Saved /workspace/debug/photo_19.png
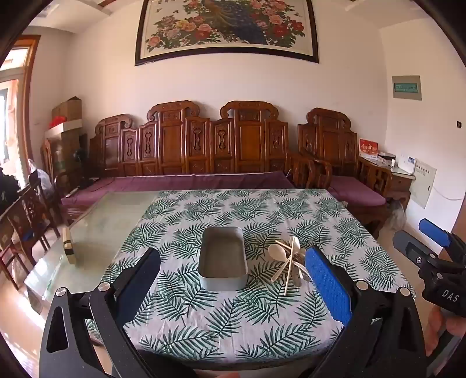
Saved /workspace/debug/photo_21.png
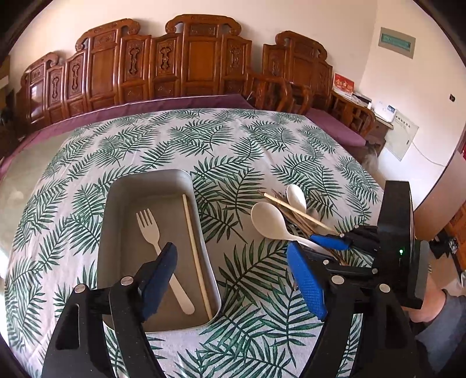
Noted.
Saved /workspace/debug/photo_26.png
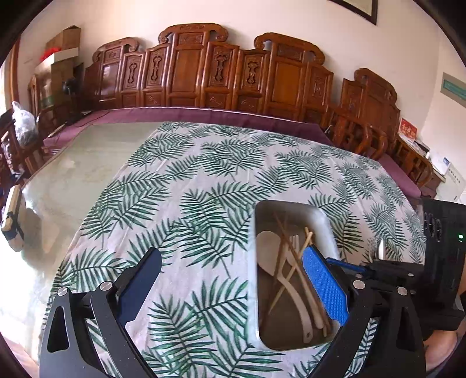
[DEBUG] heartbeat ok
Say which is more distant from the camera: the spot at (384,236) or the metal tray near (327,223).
spot at (384,236)
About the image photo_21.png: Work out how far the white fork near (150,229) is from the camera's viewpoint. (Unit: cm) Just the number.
22.1
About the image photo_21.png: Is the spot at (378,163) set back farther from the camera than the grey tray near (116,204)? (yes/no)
Yes
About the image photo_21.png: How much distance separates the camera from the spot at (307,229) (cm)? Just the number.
25.5
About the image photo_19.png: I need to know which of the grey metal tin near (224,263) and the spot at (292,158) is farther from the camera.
spot at (292,158)
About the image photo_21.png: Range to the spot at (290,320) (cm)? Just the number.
17.0
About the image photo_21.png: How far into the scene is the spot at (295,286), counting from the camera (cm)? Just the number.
20.2
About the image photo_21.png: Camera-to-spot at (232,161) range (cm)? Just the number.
36.7
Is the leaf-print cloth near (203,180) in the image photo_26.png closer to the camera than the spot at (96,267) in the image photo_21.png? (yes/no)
No
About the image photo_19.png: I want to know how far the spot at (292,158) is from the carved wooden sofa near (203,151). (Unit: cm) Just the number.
75.4
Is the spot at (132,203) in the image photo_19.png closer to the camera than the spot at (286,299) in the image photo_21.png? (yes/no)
No
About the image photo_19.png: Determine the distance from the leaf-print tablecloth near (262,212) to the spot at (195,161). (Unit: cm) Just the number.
98.5
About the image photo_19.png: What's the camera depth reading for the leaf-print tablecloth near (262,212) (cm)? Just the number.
73.7
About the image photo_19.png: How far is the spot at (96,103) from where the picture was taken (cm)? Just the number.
133.1
